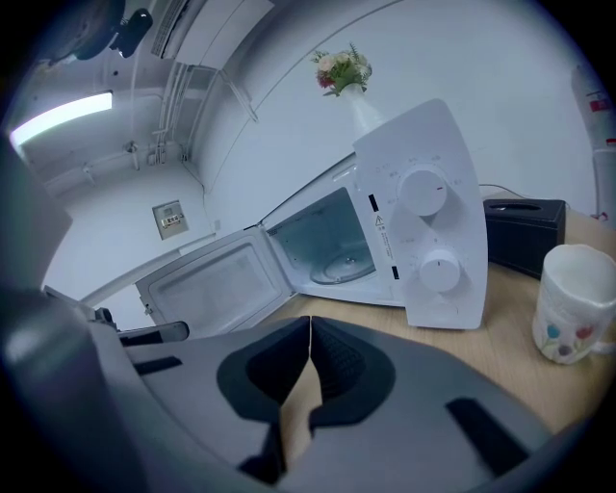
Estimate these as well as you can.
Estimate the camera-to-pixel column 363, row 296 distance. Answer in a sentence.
The camera is separated from pixel column 363, row 296 by 25.7 cm.
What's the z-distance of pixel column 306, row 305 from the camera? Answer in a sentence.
The estimated depth of pixel column 306, row 305 from the camera is 37.7 cm.
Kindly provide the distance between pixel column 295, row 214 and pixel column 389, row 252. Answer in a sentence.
In the real scene, pixel column 295, row 214 and pixel column 389, row 252 are separated by 19.1 cm, point to point.
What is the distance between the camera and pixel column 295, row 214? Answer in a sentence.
The distance between the lens and pixel column 295, row 214 is 29.4 cm.
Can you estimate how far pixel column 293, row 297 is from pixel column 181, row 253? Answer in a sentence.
The estimated distance from pixel column 293, row 297 to pixel column 181, row 253 is 239.7 cm.
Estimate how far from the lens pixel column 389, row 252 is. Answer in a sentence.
In this image, the depth of pixel column 389, row 252 is roughly 18.6 cm.
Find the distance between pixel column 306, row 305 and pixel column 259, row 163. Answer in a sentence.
The vector from pixel column 306, row 305 to pixel column 259, row 163 has a length of 138.9 cm.
